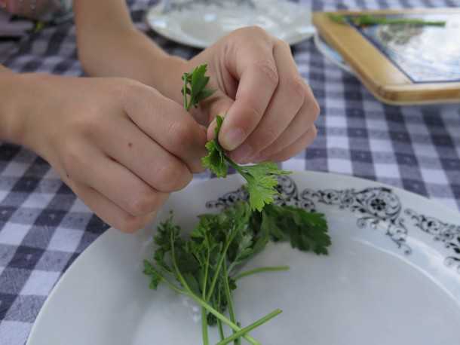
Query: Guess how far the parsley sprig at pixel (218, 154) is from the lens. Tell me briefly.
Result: The camera is separated from the parsley sprig at pixel (218, 154) by 32.1 centimeters.
